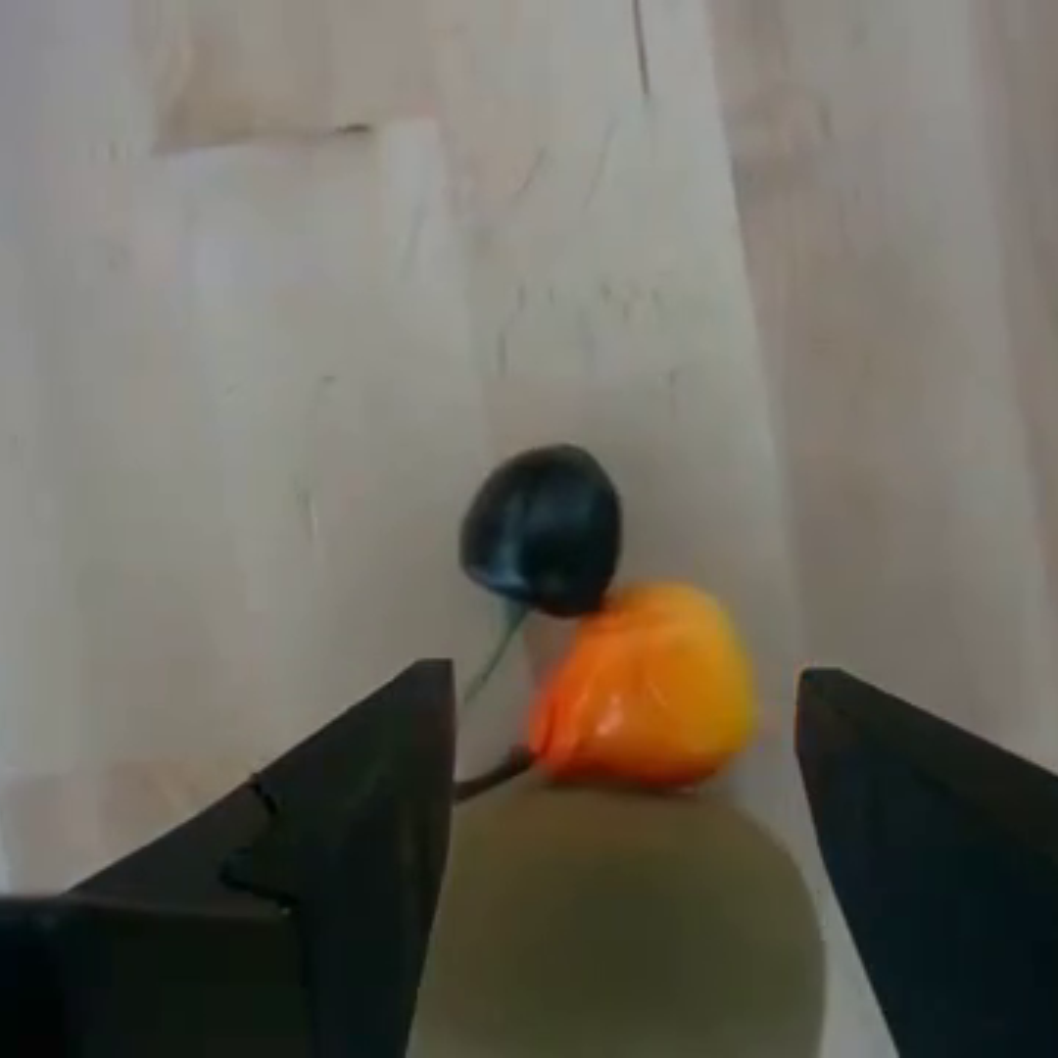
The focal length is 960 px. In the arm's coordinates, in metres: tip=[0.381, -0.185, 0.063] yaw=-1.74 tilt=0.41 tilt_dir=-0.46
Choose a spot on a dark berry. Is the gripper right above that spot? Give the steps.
Dark berry: at (542, 527)
Where the gripper would land: (597, 682)
Error right in the picture: about -0.007 m
Error up in the picture: about 0.021 m
Picture right, in the arm's axes = (cos(yaw), sin(yaw)) = (cos(-1.74), sin(-1.74)) = (-0.168, -0.986)
Picture up, in the arm's axes = (-sin(yaw), cos(yaw)) = (0.986, -0.168)
Move = error right * picture right + error up * picture up = -0.007 * (-0.168, -0.986) + 0.021 * (0.986, -0.168) = (0.022, 0.003) m
Target = tip + move = (0.381, -0.185) + (0.022, 0.003) = (0.403, -0.182) m
Distance to move = sqrt(0.022^2 + 0.003^2) = 0.022 m
Lined up (within 0.02 m)? 0.022 >= 0.02, so no
